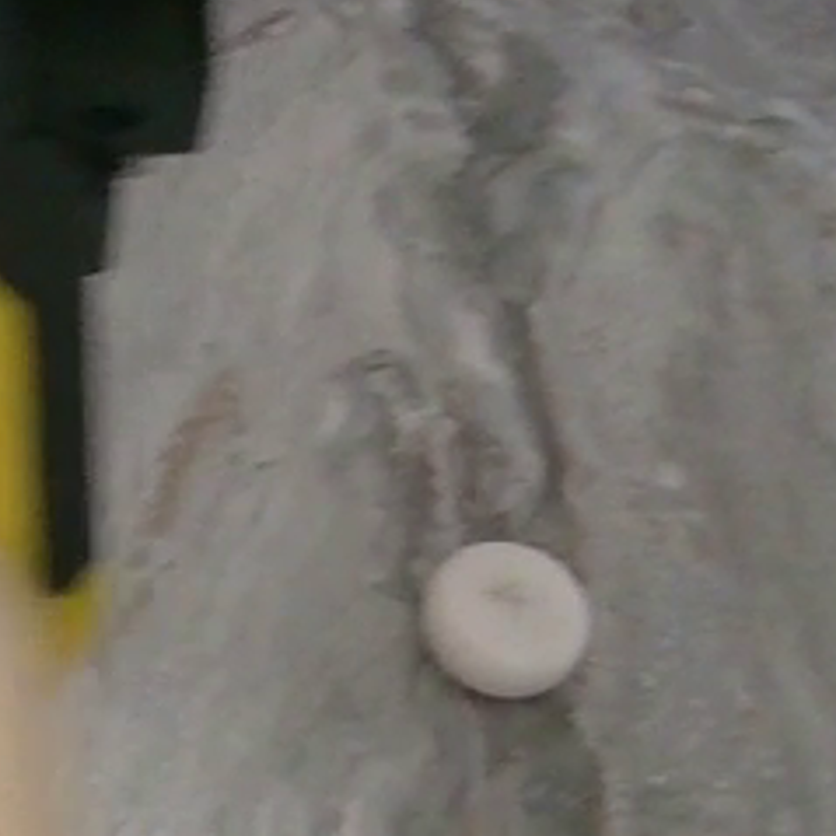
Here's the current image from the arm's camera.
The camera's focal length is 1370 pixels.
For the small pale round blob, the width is 4.9cm.
